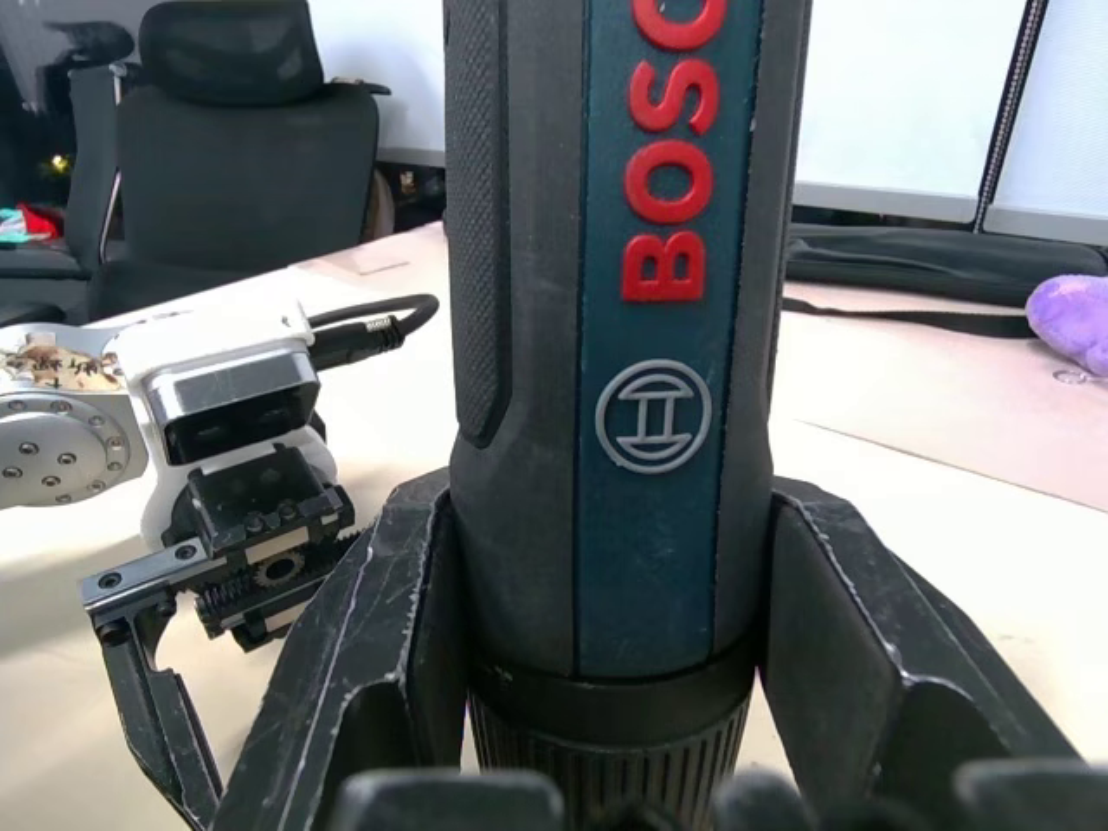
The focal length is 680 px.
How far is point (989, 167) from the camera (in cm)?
67.7
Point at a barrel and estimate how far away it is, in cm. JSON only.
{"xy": [624, 295], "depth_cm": 6.3}
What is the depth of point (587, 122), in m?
0.060
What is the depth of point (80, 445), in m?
0.226
